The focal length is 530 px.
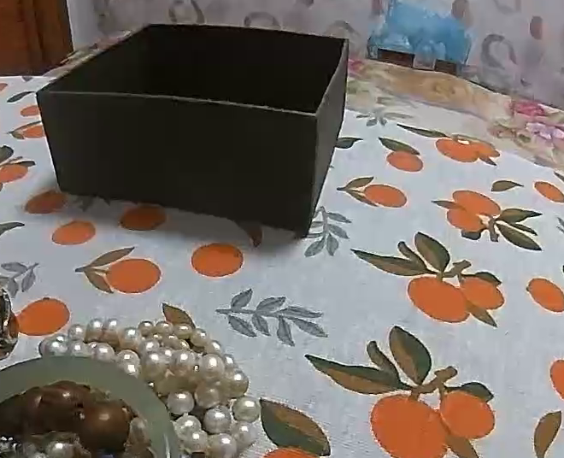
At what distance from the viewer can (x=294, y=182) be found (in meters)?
0.22

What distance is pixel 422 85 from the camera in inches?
51.08

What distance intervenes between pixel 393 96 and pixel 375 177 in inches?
40.63

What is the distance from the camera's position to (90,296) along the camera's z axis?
19.2cm

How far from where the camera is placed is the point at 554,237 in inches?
10.07

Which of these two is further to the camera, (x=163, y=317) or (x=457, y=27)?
(x=457, y=27)

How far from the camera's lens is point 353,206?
0.839ft

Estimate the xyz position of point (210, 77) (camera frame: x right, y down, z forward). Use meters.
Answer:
(-0.041, -0.097, 0.323)

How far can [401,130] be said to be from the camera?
1.083 ft

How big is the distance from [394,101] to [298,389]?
1.15 metres

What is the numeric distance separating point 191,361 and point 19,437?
0.06m

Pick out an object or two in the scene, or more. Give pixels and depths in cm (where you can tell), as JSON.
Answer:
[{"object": "pearl necklace", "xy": [176, 361]}, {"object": "brown wooden bead bracelet", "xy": [100, 417]}, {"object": "black open box", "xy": [195, 127], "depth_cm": 21.3}, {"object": "bed", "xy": [449, 97], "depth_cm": 126.3}]

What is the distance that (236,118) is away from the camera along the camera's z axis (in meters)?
0.21

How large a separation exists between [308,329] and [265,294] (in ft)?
0.08

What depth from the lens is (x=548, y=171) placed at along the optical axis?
12.33 inches

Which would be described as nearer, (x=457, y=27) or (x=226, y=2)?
(x=457, y=27)

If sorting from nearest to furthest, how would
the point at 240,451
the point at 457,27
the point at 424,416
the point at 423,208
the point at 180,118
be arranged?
the point at 240,451
the point at 424,416
the point at 180,118
the point at 423,208
the point at 457,27

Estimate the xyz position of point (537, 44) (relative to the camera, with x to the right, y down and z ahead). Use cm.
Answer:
(102.4, -75.0, 179.9)
